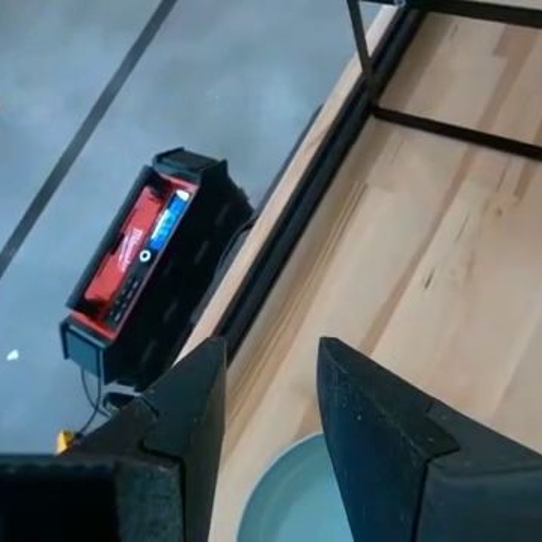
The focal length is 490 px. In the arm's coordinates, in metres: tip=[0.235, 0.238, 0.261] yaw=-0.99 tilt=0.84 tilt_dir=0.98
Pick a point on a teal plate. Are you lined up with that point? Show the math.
Teal plate: at (295, 506)
Where the gripper would land if lowered vertically: (401, 444)
Error right in the picture ≈ -0.077 m
Error up in the picture ≈ -0.040 m
Picture right, in the arm's axes = (cos(yaw), sin(yaw)) = (cos(-0.99), sin(-0.99)) = (0.549, -0.836)
Picture up, in the arm's axes = (-sin(yaw), cos(yaw)) = (0.836, 0.549)
Move = error right × picture right + error up × picture up = -0.077 × (0.549, -0.836) + (-0.040) × (0.836, 0.549) = (-0.076, 0.042) m
Goal = tip + move = (0.235, 0.238) + (-0.076, 0.042) = (0.159, 0.280) m
Distance to move = √((-0.076)² + 0.042²) = 0.087 m
Lined up (within 0.02 m)? 0.087 ≥ 0.02, so no
